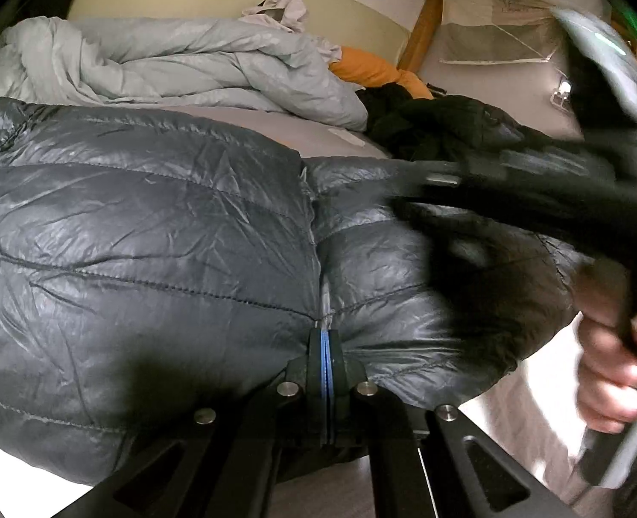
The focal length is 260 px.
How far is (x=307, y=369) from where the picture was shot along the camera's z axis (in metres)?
0.088

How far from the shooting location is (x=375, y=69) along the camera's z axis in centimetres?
79.0

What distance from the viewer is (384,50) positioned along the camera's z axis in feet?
3.002

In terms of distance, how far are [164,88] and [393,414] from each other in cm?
63.1

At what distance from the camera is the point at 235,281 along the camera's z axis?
103mm

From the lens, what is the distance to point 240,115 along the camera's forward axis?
489 mm

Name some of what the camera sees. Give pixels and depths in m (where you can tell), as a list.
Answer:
- orange cloth [372, 72]: 0.790 m
- crumpled pale blue duvet [155, 65]

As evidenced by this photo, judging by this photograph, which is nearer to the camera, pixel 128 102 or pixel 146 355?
pixel 146 355

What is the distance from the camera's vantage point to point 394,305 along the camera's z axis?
0.127 m

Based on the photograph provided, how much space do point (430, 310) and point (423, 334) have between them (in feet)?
0.045

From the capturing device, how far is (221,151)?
0.438ft

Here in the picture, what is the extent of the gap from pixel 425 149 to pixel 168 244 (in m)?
0.543

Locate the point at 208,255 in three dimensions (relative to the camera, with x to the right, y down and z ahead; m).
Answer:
(-0.045, -0.002, 0.101)

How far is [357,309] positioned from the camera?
0.128 m

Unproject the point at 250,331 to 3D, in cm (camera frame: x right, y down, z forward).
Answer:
(-2.6, 2.8, 9.7)

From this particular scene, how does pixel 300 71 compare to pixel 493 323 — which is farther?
pixel 300 71

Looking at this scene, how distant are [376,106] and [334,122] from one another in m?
0.185

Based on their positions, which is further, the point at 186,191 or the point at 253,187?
the point at 253,187
